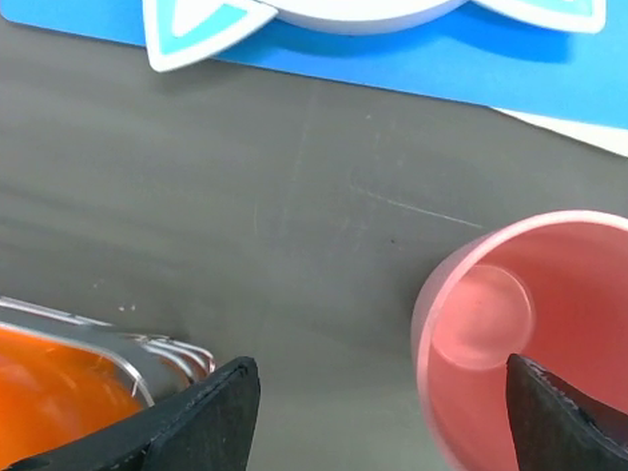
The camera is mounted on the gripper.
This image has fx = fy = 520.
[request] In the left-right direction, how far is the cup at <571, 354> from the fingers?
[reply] right by 69 mm
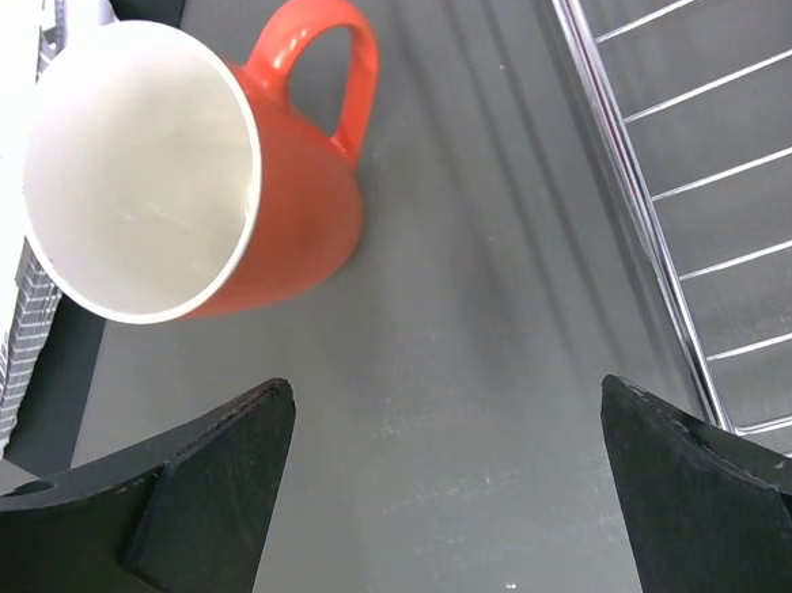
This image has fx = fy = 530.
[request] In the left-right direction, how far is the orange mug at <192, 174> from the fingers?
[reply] left by 102 mm
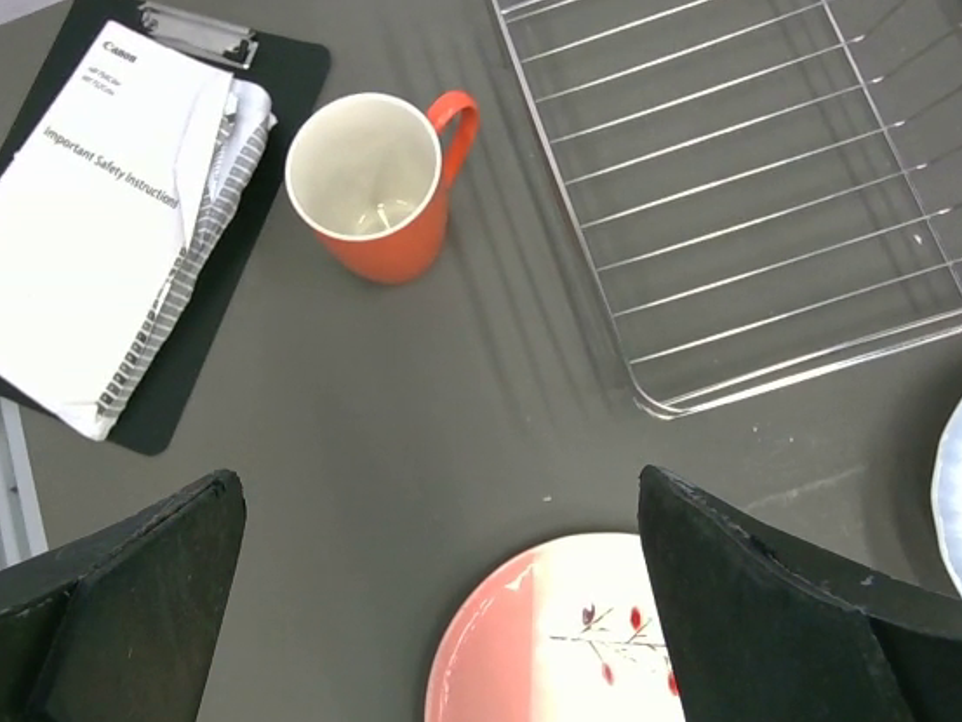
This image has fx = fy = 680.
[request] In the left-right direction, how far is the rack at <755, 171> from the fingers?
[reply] right by 201 mm
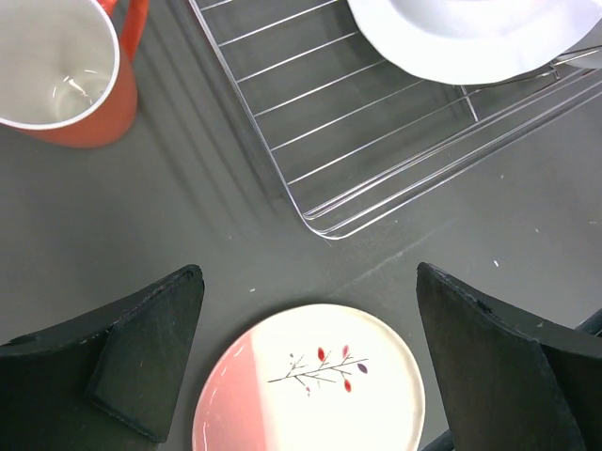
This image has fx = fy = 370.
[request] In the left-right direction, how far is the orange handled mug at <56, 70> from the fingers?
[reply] left by 182 mm
